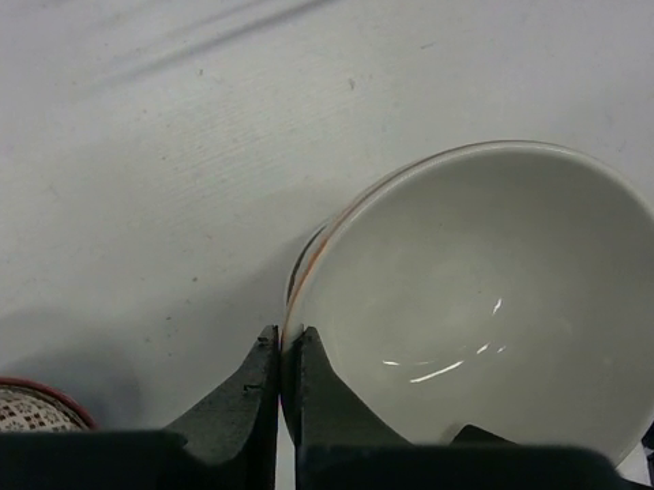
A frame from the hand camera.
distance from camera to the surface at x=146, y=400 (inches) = 13.5
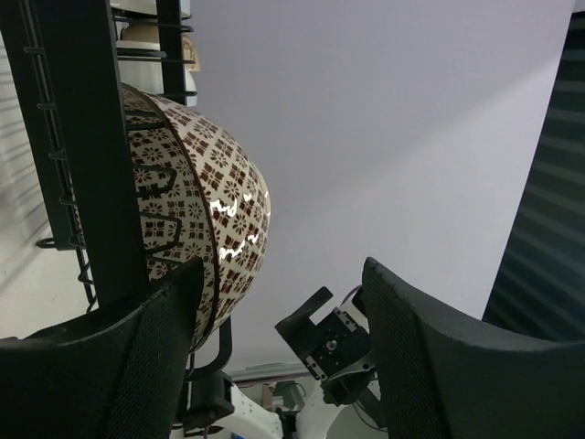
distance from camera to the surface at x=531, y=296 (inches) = 77.7
